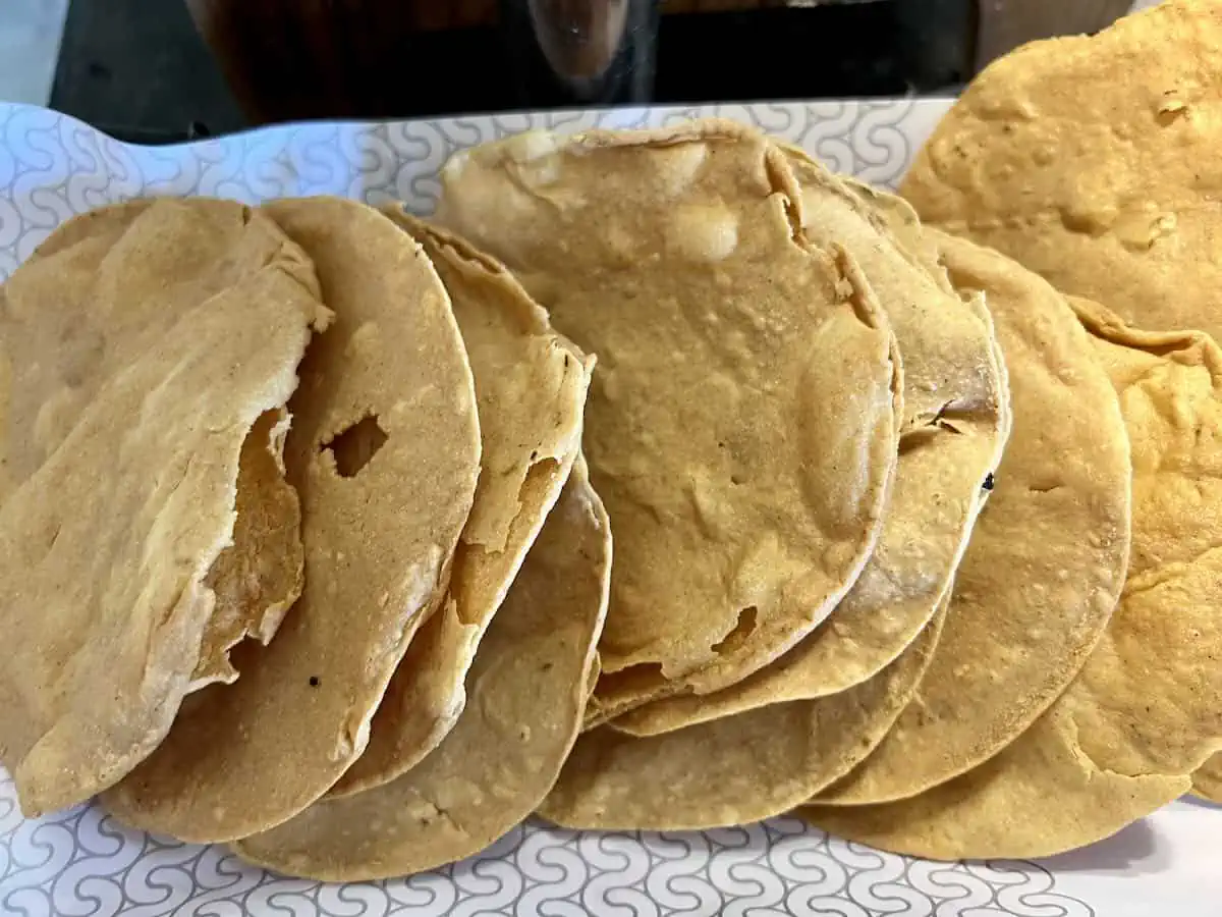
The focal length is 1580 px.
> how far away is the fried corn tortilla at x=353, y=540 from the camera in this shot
It's roughly 31.3 cm from the lens.
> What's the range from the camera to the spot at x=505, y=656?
Close to 33.3 cm.
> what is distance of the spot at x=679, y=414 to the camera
The camera is 34.7 cm from the spot at x=679, y=414.
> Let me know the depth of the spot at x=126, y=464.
It's roughly 33.4 cm from the lens.
